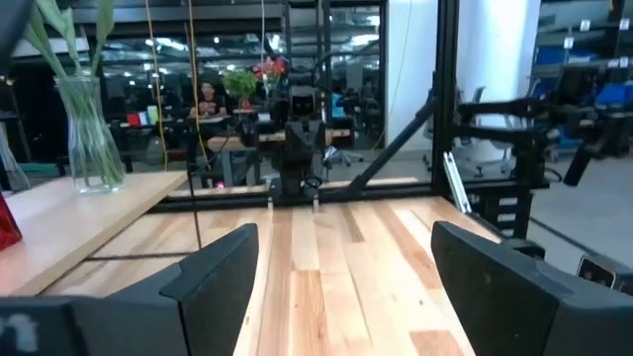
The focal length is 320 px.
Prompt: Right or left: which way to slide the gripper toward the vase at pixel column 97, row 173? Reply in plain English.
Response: Compared with the jaws, the vase at pixel column 97, row 173 is off to the left.

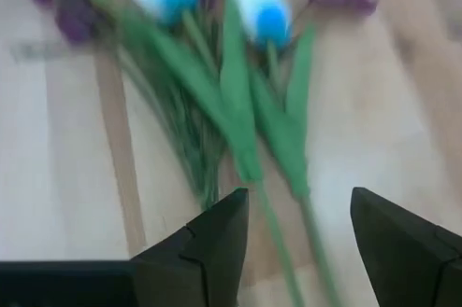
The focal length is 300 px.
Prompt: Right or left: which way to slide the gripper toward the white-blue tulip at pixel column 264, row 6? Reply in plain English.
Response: Compared with the jaws, the white-blue tulip at pixel column 264, row 6 is off to the left.

